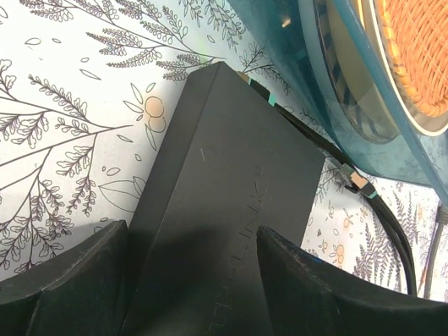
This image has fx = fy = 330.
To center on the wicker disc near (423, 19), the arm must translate right.
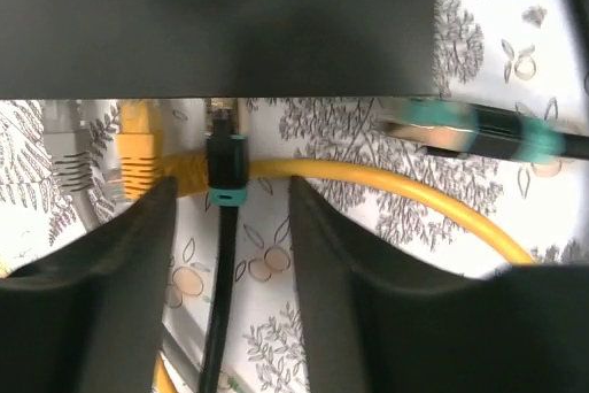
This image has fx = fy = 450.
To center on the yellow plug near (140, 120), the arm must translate left.
